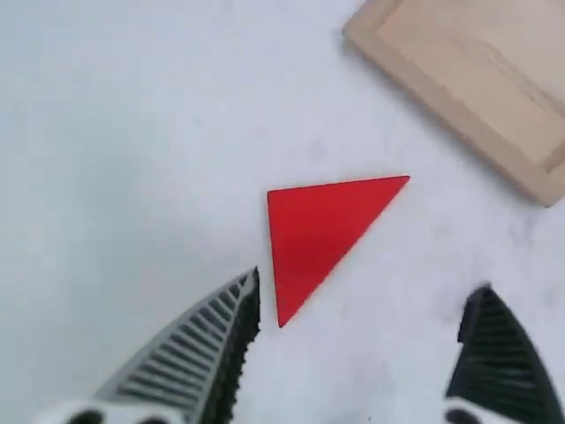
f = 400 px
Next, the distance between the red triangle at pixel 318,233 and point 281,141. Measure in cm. 4.8 centimeters
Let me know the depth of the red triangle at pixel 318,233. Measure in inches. 7.5 inches
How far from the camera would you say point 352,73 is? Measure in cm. 18.3 centimeters
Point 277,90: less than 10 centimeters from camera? No
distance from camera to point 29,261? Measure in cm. 24.4 centimeters
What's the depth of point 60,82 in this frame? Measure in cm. 22.7 centimeters
